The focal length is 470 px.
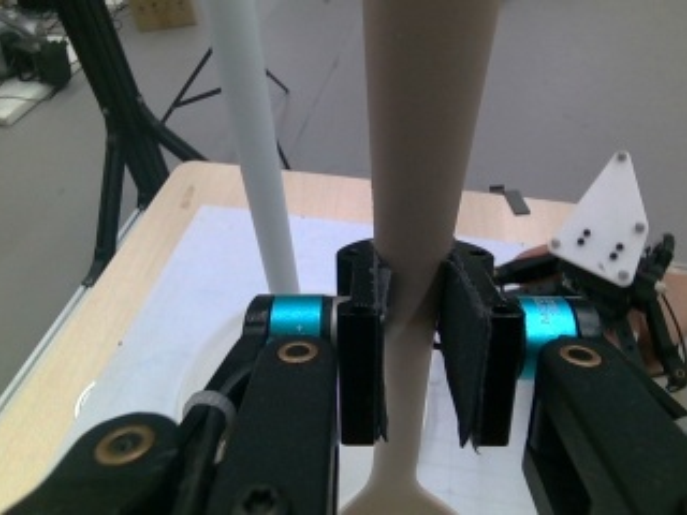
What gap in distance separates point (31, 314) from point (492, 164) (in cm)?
147.9

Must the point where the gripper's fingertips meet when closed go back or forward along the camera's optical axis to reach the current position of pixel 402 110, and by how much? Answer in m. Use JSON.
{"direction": "back", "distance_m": 0.041}

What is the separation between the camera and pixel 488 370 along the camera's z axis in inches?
2.92

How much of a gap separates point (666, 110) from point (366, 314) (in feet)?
7.578

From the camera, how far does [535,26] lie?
244.9 centimetres

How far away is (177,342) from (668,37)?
2.918 m

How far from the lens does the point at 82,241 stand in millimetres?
1398

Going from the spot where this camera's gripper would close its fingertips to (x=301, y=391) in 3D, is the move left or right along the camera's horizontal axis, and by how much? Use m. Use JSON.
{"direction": "left", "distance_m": 0.021}

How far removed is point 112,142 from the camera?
4.175 feet

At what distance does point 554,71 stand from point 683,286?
2090 millimetres

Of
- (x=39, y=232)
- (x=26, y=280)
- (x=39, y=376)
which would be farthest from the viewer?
(x=39, y=232)

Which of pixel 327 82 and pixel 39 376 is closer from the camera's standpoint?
pixel 39 376

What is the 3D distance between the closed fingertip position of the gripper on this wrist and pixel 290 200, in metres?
0.479

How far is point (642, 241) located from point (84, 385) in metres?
0.456

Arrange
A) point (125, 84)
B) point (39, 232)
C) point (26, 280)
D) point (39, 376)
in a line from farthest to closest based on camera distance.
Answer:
point (39, 232), point (26, 280), point (125, 84), point (39, 376)

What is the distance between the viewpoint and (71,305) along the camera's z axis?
1230mm

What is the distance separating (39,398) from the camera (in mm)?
419

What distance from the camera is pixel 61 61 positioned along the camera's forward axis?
1.912 meters

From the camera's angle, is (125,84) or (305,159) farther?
(305,159)

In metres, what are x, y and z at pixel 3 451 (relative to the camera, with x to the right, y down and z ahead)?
(-0.277, 0.159, 0.389)

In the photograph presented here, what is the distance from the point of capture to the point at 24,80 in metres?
1.910

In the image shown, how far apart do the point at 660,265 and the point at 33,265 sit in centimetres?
150.4

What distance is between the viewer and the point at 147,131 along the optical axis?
4.248 ft

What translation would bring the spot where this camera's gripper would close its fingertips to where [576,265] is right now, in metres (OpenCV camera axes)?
(0.132, -0.002, 0.175)

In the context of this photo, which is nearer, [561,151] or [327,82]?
[561,151]

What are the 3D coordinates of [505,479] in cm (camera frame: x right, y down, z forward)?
(12.6, 17.3, 35.4)

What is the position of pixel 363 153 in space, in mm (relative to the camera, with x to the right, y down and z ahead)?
(75, -370, 1649)
